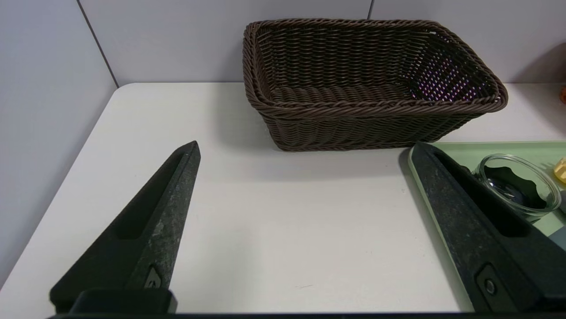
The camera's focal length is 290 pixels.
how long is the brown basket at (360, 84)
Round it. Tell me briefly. 0.30 metres end to end.
